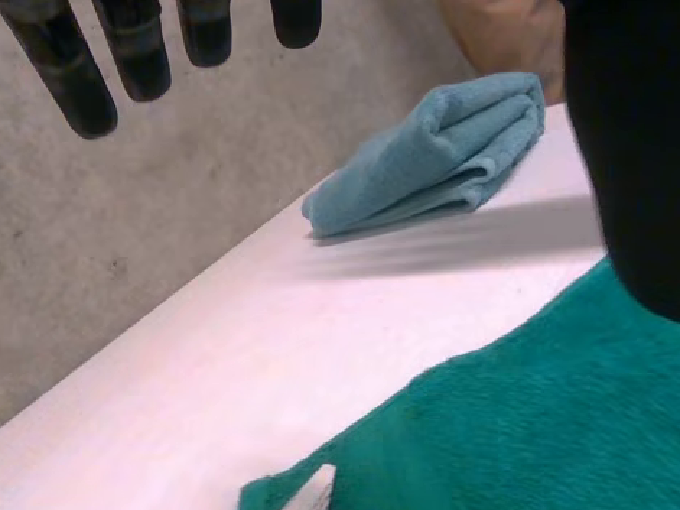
Between pixel <182, 500> and pixel <100, 361>, which is further from where the shot was taken? Tell me briefly. Pixel <100, 361>, I'd say.
What's the depth to pixel <410, 315>? Tell me briefly. 39.1 centimetres from the camera.
Depth of pixel <321, 169> from the viewer? Answer in a sentence. It's about 98.0 centimetres away.
Kindly provide the distance between pixel <182, 500> and pixel <67, 288>. Tell me briefly. About 43.1 centimetres, straight-line.
